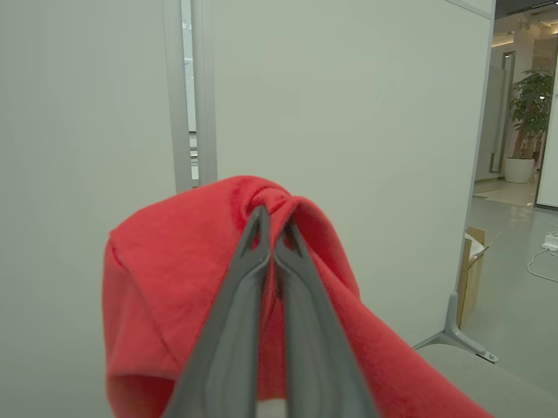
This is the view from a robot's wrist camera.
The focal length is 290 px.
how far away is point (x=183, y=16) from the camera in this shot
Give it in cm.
49.4
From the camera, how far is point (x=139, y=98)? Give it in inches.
19.1
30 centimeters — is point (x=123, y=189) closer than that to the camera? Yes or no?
no
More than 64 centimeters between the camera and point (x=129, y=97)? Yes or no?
no
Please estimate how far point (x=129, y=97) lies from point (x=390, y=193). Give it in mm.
710
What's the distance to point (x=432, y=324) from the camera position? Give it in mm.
1087
